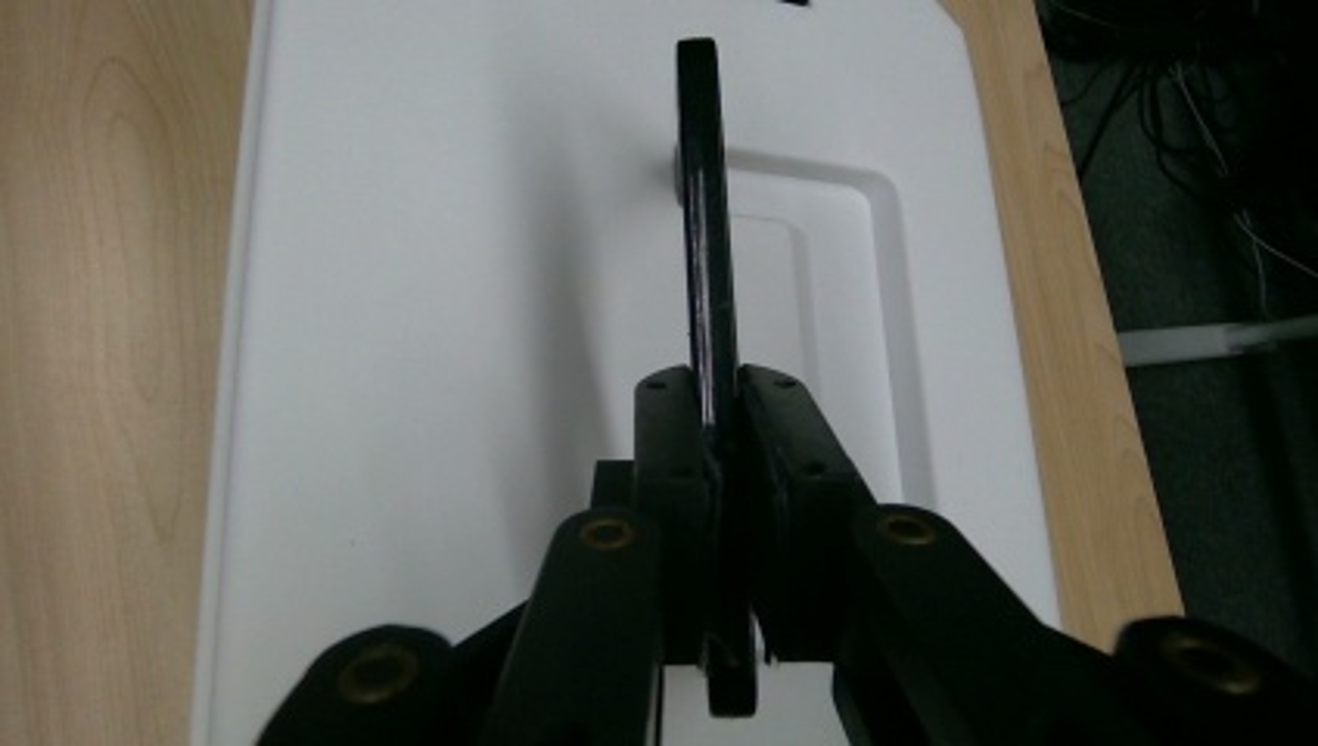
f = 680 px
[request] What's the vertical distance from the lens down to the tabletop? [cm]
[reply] approximately 27.7cm
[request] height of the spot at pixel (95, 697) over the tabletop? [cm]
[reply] approximately 0.0cm
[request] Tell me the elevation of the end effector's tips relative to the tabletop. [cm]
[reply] approximately 17.4cm
